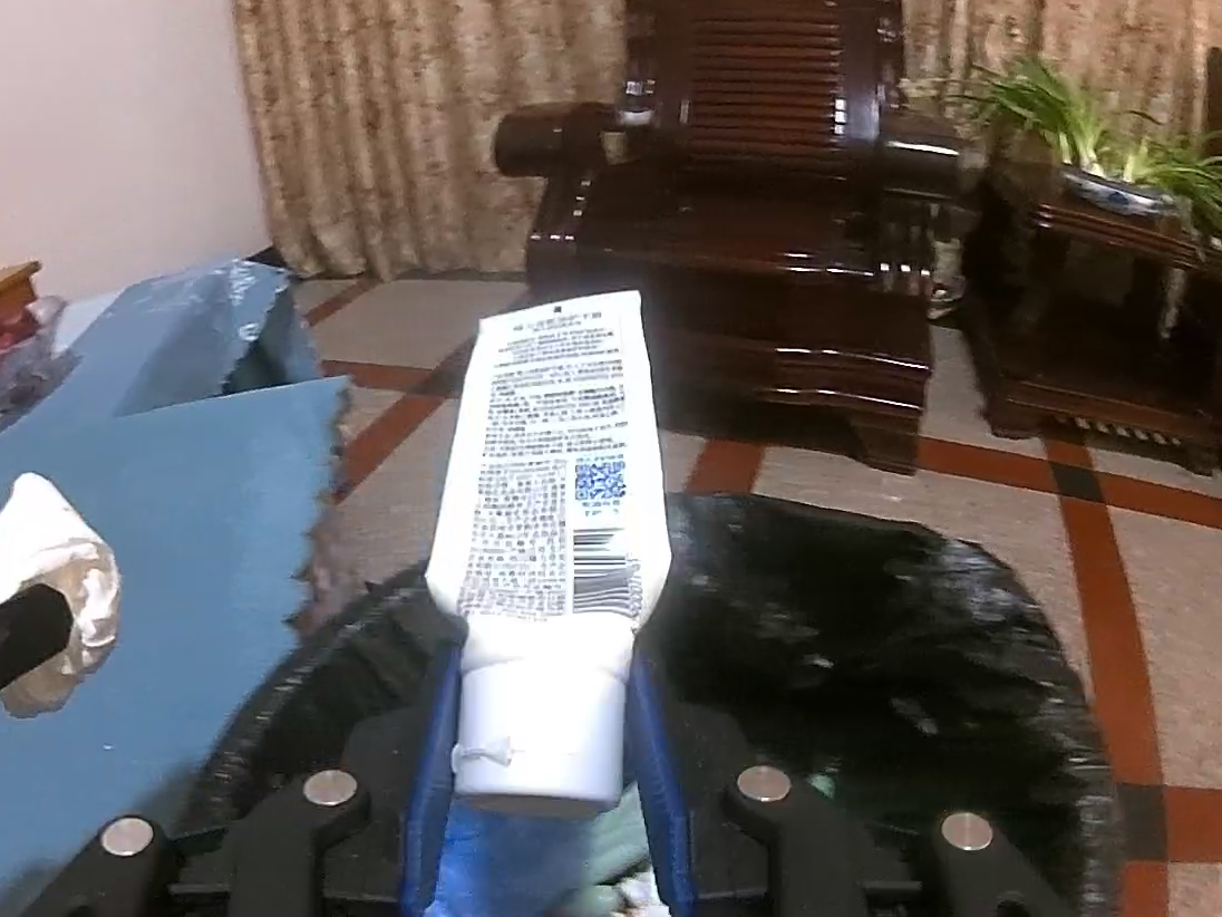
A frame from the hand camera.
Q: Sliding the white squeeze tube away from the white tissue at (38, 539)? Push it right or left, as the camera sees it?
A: Right
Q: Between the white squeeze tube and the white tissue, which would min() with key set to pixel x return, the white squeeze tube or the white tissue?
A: The white tissue
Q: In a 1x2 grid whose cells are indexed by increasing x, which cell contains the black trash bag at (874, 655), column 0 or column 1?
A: Column 1
